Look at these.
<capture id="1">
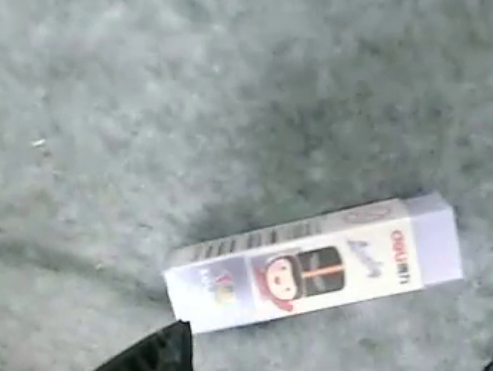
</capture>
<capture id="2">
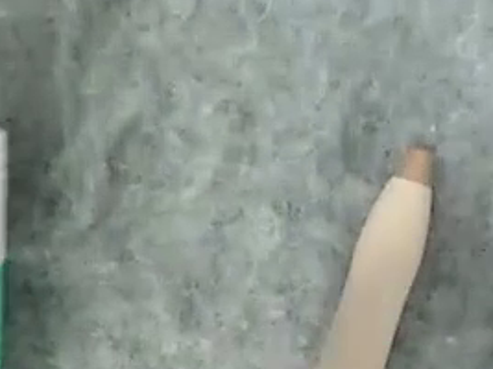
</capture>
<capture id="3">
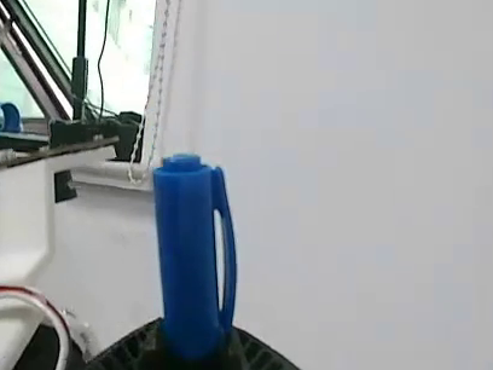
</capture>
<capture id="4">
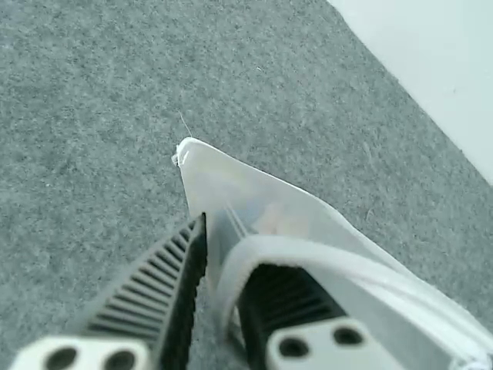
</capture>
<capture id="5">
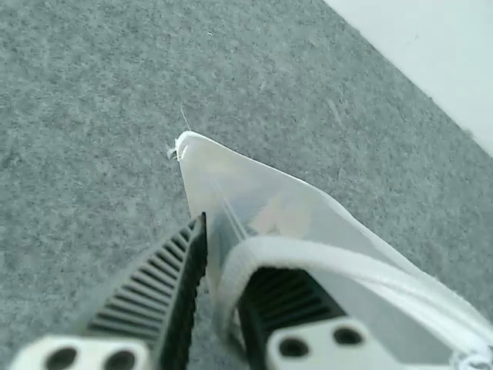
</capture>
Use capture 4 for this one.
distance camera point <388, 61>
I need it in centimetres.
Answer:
42.3
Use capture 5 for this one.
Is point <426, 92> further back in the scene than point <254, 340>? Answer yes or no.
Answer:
yes
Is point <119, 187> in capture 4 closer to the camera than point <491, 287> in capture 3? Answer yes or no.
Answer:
yes
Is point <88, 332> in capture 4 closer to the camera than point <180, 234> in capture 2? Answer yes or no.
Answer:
yes
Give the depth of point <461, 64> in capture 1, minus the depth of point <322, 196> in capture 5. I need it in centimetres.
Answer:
-18.8
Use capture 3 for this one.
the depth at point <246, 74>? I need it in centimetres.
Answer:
57.7
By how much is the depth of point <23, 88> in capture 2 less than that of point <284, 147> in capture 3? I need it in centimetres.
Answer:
39.1
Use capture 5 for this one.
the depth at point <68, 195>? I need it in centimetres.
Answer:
24.5
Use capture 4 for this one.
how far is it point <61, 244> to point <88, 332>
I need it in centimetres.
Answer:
18.0
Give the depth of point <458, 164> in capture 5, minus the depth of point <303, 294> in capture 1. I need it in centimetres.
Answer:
27.6
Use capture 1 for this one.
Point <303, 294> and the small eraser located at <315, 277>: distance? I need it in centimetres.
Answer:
0.5
